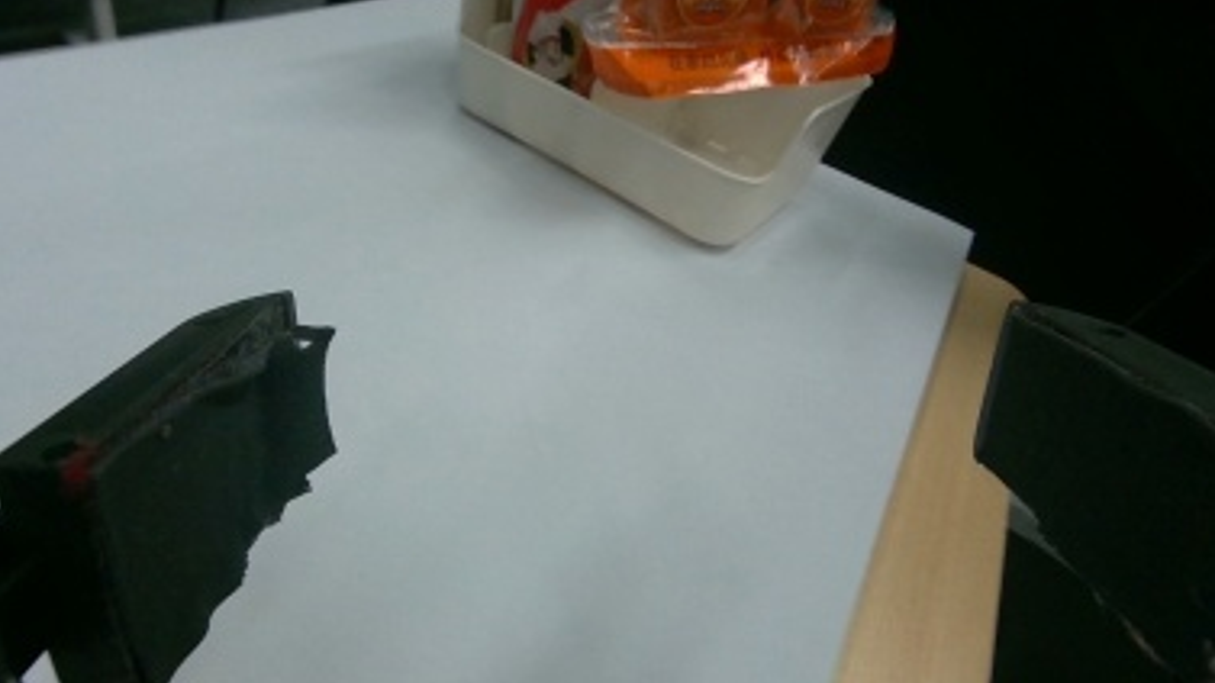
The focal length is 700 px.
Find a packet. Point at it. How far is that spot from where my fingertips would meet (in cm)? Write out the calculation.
Where the fingertips would meet: at (640, 340), depth ≈ 11.2 cm
Packet: at (746, 11), depth ≈ 33.8 cm
Forward = object depth - fingertip depth = 33.8 - 11.2 = 22.6 cm
Right of the fingertips ≈ 7.3 cm
Down from the fingertips ≈ -14.6 cm
Total distance = √(forward² + right² + down²) = √(22.6² + 7.3² + (-14.6)²) = 27.9 cm
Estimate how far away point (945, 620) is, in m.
0.268
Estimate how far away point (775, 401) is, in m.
0.313
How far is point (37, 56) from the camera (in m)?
0.393
